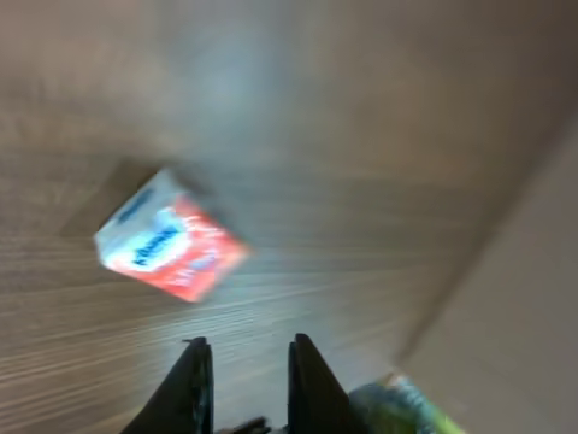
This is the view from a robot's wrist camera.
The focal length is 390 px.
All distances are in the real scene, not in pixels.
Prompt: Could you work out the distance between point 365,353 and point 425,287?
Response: The distance is about 134 mm.

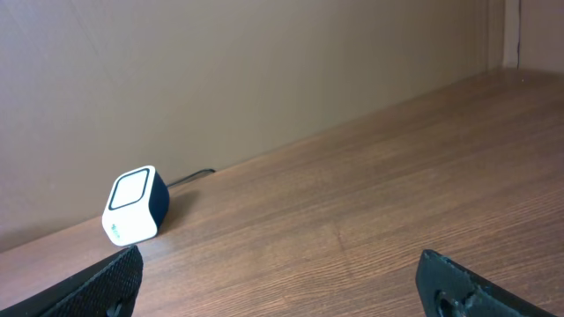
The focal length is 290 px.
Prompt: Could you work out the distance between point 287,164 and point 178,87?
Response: The distance is about 259 mm.

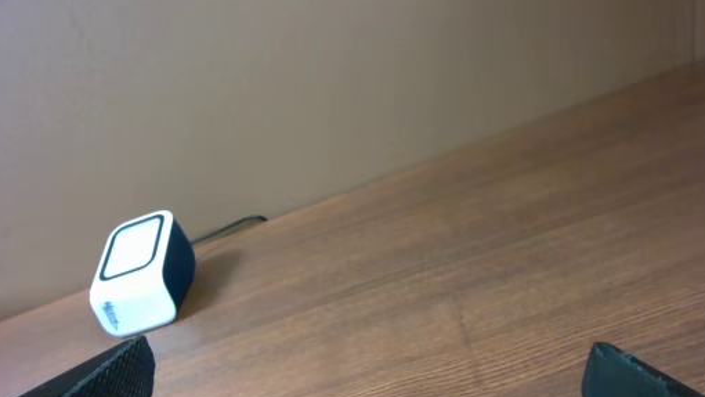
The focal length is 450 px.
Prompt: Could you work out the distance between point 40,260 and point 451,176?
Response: The distance is about 581 mm.

